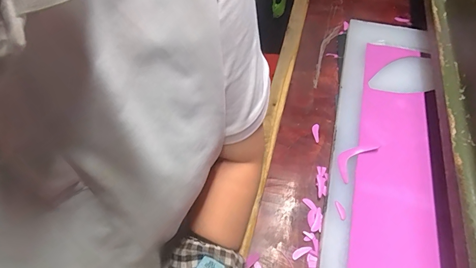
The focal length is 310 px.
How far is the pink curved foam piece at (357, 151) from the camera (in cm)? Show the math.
Endpoints: (378, 145), (344, 183)
Physical span ≈ 7.5 cm
Span in pixels = √((378 − 344)² + (183 − 145)²) = 51 px
Depth = focal length × physical span ÷ span in pixels = 310 × 7.5 ÷ 51 = 45.6 cm
